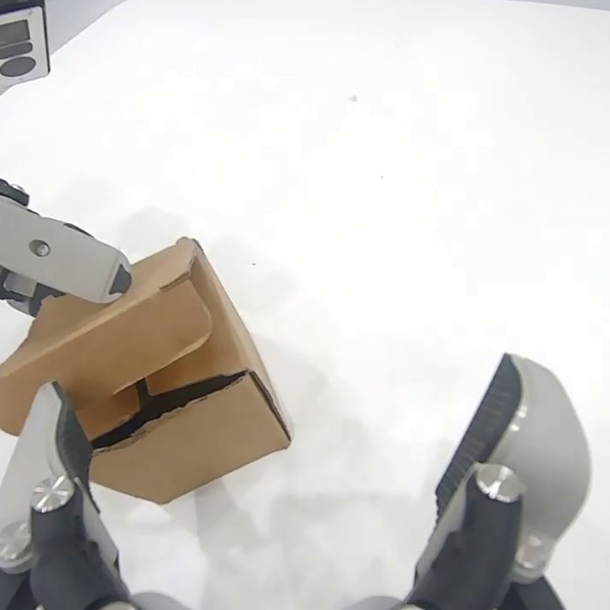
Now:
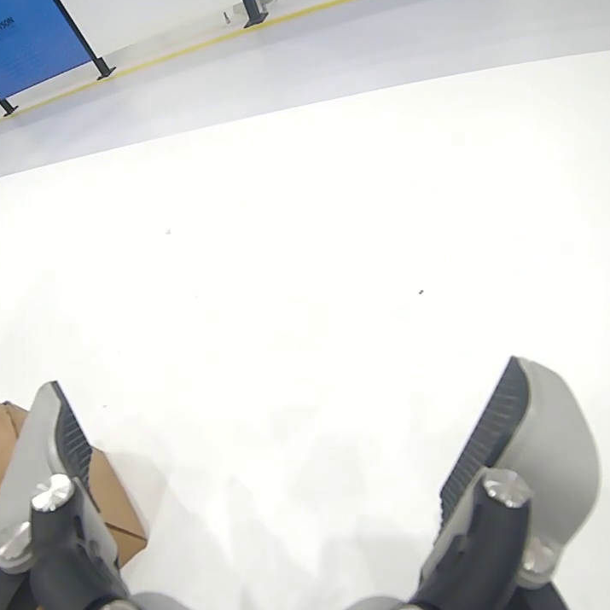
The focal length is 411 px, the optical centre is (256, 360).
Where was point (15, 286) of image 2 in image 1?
[159, 111]
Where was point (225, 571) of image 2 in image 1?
[387, 462]
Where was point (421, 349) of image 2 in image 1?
out of view
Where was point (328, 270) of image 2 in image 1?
[565, 187]
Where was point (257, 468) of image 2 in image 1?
[442, 372]
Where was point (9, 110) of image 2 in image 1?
out of view
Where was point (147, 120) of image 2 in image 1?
out of view
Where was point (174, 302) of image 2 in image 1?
[359, 173]
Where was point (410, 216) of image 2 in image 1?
out of view
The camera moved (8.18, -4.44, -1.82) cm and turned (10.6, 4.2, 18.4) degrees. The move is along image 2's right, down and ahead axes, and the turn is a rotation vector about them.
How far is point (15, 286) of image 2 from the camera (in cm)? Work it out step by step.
Match in image 1: (159, 111)
Lens distortion: too large to triangulate
Estimated depth ~ 45.9 cm
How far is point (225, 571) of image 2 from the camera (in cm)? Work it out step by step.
Match in image 1: (387, 462)
Lens distortion: small
Without the rotation = (387, 462) rotated by (-10.6, -4.2, -18.4) degrees = (400, 498)
Disparity in x = 400 - 225 = 175 px
Pixels from centre = 400 - 256 = 144 px
Depth = (focal length * move right - pixels from centre * move ahead) / disparity = (411 * 8.18 - 144 * (-1.82)) / 175 = (3361.98 - (-262.08)) / 175 = 3624.06 / 175 = 20.7 cm
